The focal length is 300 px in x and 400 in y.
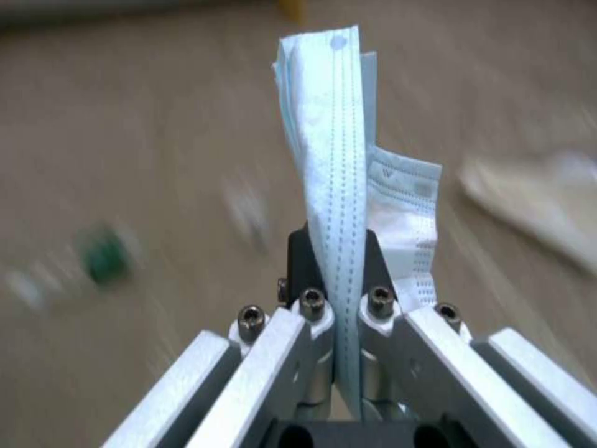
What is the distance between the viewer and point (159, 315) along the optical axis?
55.0cm

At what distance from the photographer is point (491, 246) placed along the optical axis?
2.030ft

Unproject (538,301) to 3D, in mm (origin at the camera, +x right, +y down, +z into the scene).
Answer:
(422, 101, 533)

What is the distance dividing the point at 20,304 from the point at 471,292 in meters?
0.83

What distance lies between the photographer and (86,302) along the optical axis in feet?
1.87

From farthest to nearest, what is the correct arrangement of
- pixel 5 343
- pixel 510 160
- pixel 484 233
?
pixel 510 160 > pixel 484 233 > pixel 5 343

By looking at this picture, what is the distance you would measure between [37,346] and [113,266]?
15.4cm

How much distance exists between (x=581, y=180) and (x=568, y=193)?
0.07 metres

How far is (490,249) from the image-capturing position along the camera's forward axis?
2.015 ft

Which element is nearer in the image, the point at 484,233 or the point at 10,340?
the point at 10,340

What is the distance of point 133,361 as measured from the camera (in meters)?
0.49

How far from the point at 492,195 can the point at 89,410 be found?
863mm

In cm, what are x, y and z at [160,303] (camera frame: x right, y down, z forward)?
(-26.1, 11.0, 56.7)

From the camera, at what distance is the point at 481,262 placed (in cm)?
59.5

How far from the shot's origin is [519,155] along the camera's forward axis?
0.83 metres

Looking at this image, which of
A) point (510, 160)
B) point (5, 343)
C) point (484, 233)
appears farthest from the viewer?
point (510, 160)

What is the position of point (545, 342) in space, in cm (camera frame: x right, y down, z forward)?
(39.3, 14.1, 48.4)

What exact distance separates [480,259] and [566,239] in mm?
151

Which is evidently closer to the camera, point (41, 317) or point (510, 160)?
point (41, 317)

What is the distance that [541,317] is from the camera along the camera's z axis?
51.2cm

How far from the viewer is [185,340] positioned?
1.695ft

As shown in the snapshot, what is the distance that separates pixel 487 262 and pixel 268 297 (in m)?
0.43
